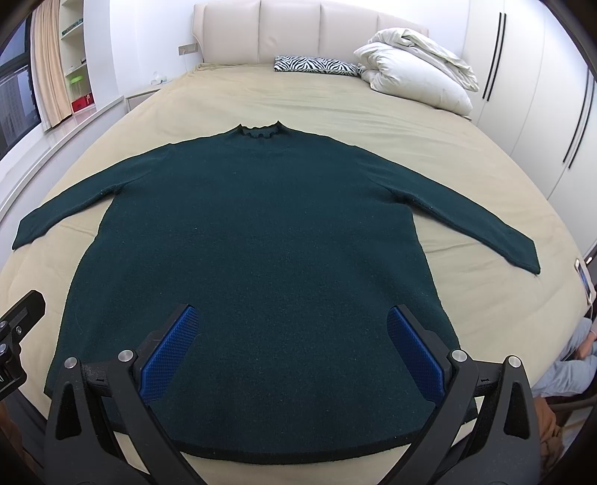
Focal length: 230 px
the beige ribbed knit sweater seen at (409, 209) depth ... not in view
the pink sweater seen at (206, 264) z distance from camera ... not in view
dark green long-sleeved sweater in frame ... yes
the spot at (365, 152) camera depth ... 42 cm
